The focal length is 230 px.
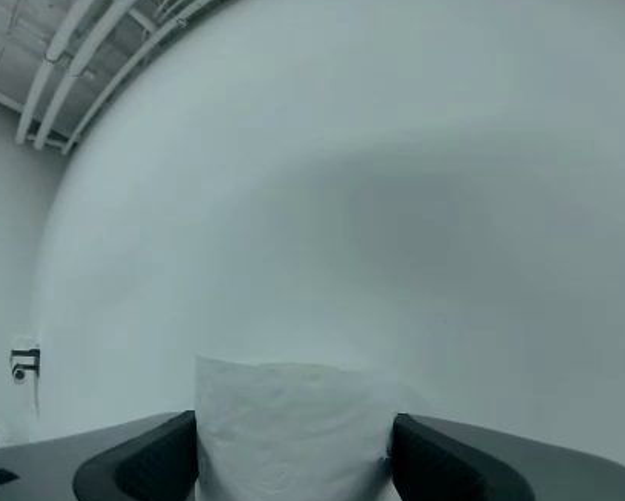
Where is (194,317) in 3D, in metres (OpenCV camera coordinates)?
(-0.107, 0.058, 0.188)

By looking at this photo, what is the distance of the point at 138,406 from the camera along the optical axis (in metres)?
0.18

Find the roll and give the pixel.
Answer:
(291, 444)

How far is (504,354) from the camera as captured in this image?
0.332 feet

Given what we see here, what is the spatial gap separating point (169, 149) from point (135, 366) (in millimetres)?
322

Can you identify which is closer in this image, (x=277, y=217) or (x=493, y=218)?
(x=493, y=218)

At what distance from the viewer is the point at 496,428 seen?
86 mm

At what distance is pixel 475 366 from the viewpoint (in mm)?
105

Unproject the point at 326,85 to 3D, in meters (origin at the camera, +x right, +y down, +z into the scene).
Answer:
(0.016, -0.181, 0.237)

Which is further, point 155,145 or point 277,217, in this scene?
point 155,145

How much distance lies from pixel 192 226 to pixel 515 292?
277mm

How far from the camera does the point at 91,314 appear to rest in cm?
28.6

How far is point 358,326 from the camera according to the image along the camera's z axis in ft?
0.45

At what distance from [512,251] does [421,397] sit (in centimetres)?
10.3

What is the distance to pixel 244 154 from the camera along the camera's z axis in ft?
0.79

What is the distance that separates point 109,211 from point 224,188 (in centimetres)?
33.6

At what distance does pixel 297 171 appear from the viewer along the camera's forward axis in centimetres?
20.2

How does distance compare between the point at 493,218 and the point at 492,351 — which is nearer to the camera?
the point at 492,351
